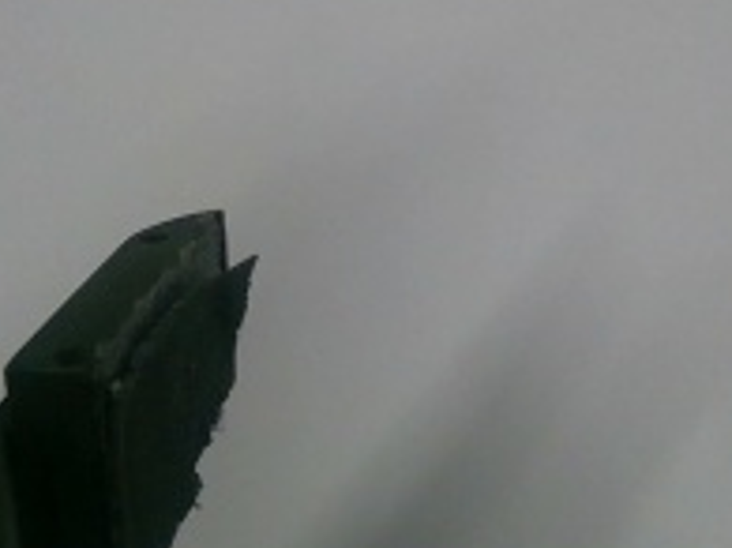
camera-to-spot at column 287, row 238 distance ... 19.2 centimeters.
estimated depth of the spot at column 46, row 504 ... 7.4 centimeters.
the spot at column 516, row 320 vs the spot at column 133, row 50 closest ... The spot at column 516, row 320.
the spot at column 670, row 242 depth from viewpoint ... 19.3 centimeters.
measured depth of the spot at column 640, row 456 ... 17.0 centimeters.
